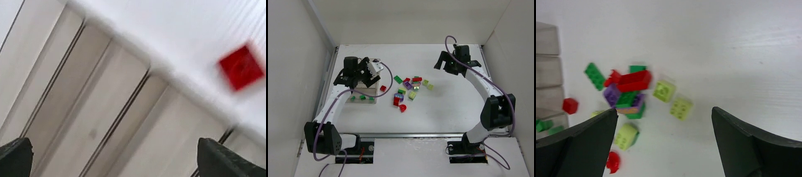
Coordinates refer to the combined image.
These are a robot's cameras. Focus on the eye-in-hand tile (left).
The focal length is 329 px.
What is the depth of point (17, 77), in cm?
41.5
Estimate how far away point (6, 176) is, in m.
0.12
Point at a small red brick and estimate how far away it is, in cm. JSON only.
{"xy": [241, 66], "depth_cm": 27.4}
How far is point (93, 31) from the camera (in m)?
0.36
